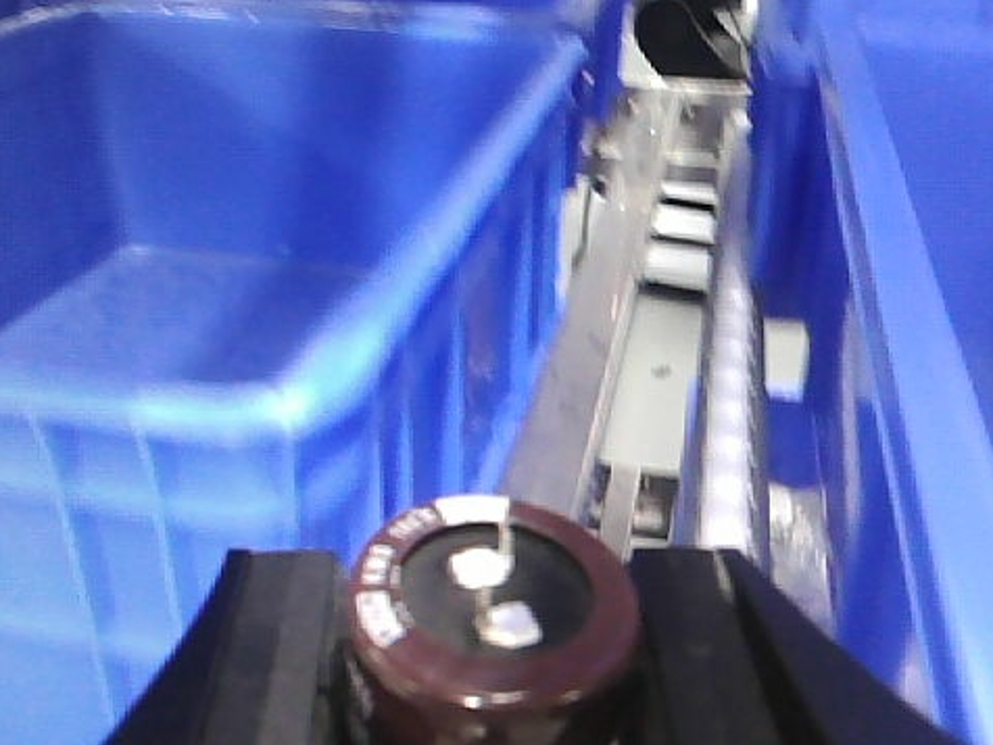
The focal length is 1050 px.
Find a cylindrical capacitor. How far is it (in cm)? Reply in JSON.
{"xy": [493, 608], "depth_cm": 9.6}
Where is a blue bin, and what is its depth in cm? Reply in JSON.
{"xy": [186, 284], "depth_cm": 63.9}
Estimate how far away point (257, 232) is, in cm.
66.2
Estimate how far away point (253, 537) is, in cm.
24.8
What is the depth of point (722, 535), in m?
0.478
